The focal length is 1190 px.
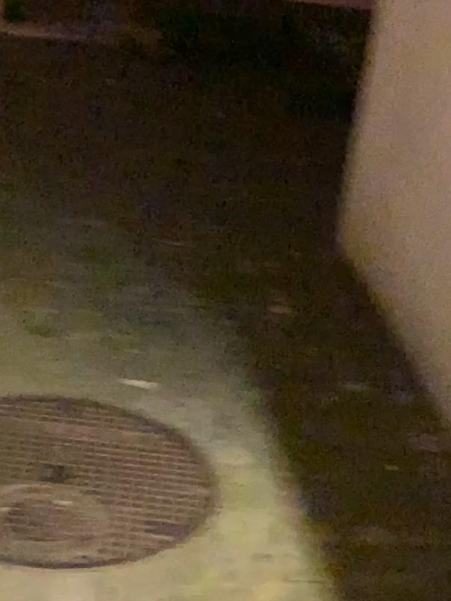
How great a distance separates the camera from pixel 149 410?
2834mm

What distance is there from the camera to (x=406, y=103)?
10.3ft

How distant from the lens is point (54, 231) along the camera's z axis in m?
4.04

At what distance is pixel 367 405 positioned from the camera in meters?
3.01

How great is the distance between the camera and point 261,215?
4.61 m

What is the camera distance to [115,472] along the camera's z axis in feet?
8.32

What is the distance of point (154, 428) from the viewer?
9.04 ft

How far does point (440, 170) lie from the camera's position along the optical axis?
282cm

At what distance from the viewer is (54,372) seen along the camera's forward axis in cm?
296
